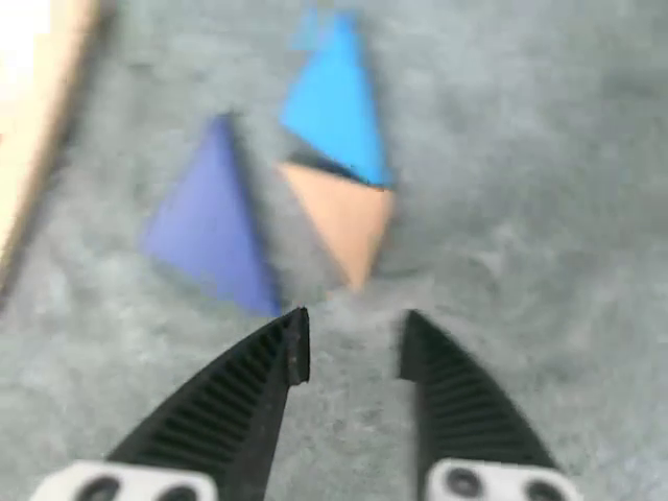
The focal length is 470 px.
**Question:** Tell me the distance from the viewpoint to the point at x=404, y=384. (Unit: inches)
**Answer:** 7.0 inches

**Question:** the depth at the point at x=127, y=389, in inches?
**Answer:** 6.8 inches

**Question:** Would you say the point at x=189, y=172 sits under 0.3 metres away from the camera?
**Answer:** yes

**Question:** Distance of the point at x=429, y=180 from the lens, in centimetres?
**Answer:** 14.7 centimetres

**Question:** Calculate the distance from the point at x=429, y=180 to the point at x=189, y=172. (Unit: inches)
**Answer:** 2.9 inches

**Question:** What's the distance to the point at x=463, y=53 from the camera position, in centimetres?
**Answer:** 13.3 centimetres

